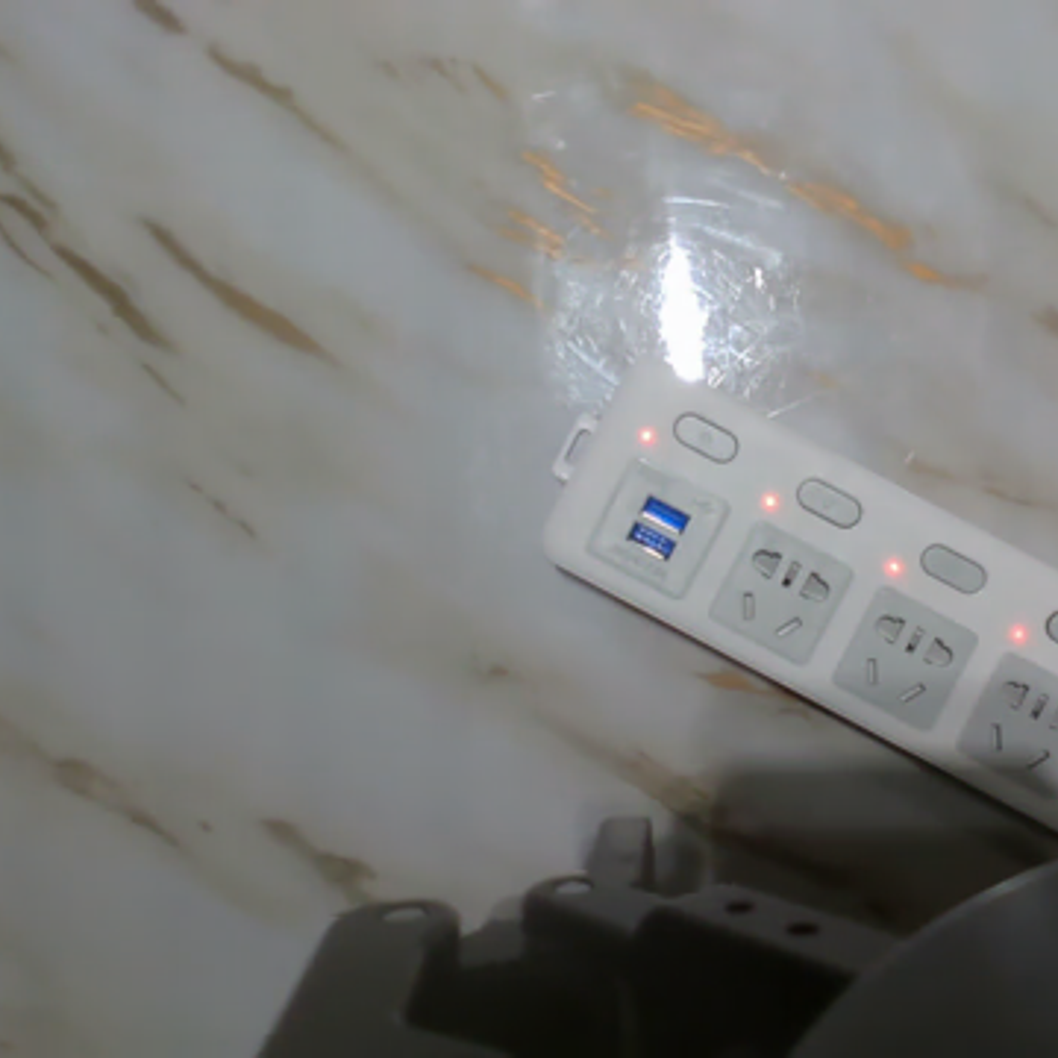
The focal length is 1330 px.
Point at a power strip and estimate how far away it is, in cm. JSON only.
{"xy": [721, 524], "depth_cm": 39.8}
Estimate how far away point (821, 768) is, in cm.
42.9
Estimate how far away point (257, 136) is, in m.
0.43
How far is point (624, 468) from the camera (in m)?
0.40
